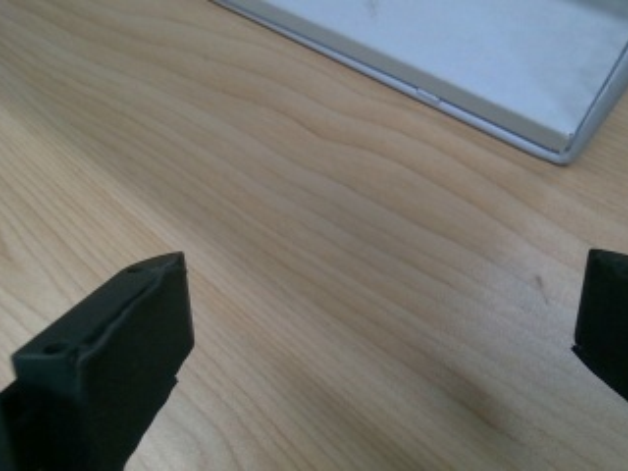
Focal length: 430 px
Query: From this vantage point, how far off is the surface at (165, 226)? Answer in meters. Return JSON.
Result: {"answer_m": 0.161}
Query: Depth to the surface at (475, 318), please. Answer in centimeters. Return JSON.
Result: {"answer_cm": 13.3}
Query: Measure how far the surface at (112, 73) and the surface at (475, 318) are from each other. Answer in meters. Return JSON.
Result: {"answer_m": 0.187}
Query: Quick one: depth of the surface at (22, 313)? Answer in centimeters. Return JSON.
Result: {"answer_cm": 15.2}
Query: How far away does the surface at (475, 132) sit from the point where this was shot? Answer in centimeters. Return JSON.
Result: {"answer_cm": 16.3}
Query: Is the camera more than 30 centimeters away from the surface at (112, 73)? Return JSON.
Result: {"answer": false}
